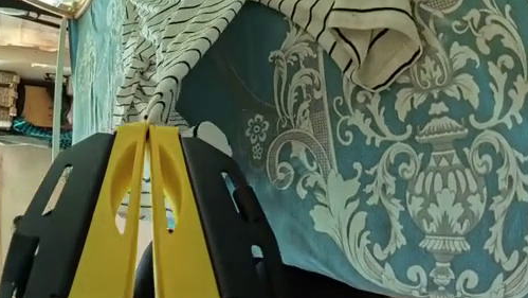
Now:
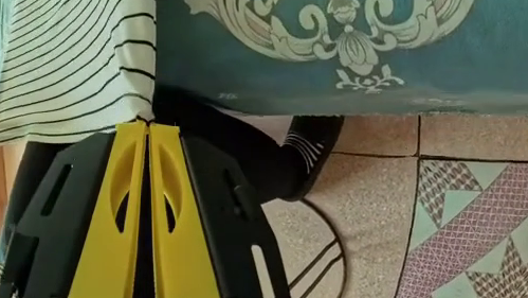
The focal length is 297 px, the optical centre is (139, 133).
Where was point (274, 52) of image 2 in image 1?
[381, 284]
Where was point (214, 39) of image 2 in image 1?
[332, 260]
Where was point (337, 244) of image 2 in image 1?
out of view
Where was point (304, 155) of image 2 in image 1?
hidden
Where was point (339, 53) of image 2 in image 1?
[429, 296]
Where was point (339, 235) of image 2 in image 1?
out of view
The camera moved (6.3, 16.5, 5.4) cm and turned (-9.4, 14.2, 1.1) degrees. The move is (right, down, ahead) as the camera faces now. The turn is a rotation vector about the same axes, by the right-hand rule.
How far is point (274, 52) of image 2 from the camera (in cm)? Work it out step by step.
Same point in image 1: (381, 284)
Lens distortion: too large to triangulate
Depth by eye ≈ 22.2 cm
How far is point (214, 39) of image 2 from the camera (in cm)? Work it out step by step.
Same point in image 1: (332, 260)
Lens distortion: too large to triangulate
Depth by eye ≈ 25.7 cm
